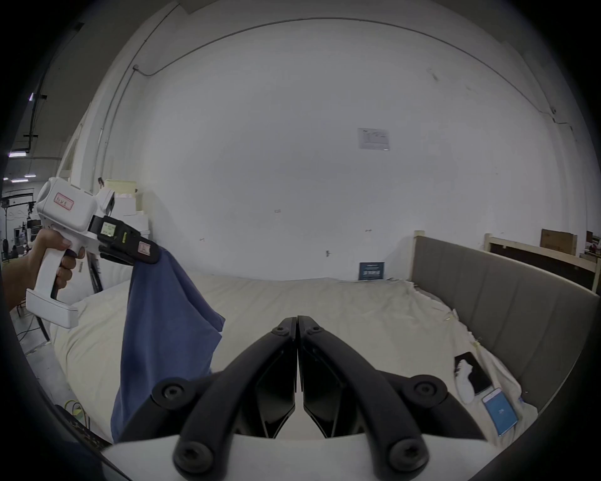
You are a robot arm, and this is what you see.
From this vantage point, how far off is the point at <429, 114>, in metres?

0.920

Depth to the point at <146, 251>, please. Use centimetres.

20.2

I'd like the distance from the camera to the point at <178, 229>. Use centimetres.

132.4

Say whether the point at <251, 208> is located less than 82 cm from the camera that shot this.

Nope.

